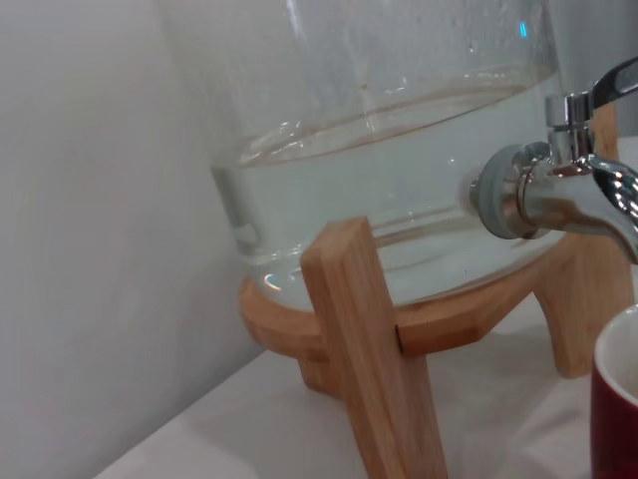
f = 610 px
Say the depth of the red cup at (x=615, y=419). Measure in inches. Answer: It's roughly 6.5 inches from the lens.
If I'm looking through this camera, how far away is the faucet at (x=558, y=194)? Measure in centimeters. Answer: It's about 18.8 centimeters away.
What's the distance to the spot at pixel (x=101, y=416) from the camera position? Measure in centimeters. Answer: Roughly 36.5 centimeters from the viewpoint.
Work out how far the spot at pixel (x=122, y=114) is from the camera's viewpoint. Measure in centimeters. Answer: The depth is 36.4 centimeters.
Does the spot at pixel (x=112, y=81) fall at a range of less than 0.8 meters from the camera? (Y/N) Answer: Y.
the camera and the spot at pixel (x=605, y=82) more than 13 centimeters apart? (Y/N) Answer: Y.
